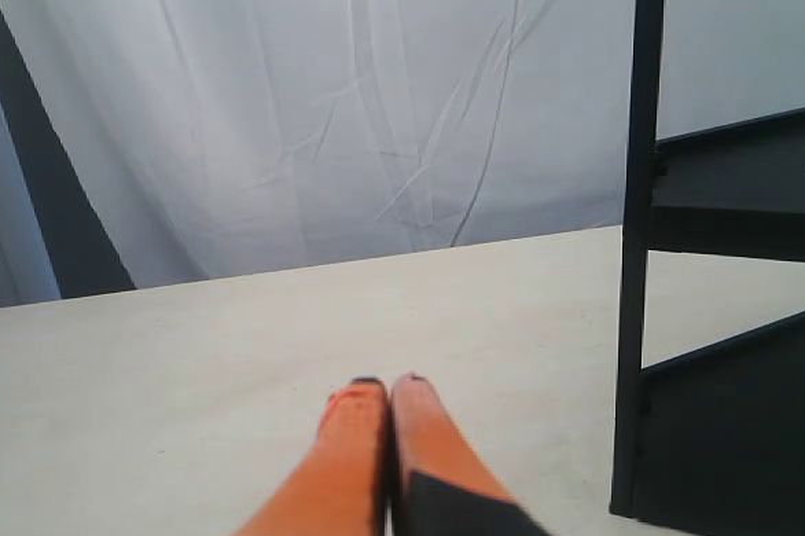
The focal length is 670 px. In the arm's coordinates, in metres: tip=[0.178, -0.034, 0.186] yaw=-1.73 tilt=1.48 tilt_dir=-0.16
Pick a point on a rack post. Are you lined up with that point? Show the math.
Rack post: at (639, 220)
Going straight down, the gripper lands: below the picture
Offset right in the picture ≈ 0.110 m
Offset up in the picture ≈ 0.183 m
Picture right, in the arm's axes = (cos(yaw), sin(yaw)) = (cos(-1.73), sin(-1.73)) = (-0.159, -0.987)
Picture up, in the arm's axes = (-sin(yaw), cos(yaw)) = (0.987, -0.159)
Move = offset right × picture right + offset up × picture up = 0.110 × (-0.159, -0.987) + 0.183 × (0.987, -0.159) = (0.163, -0.138) m
New position = tip + move = (0.178, -0.034) + (0.163, -0.138) = (0.341, -0.172) m
Distance to move = √(0.163² + (-0.138)²) = 0.214 m
Lined up (within 0.02 m)? 0.214 ≥ 0.02, so no
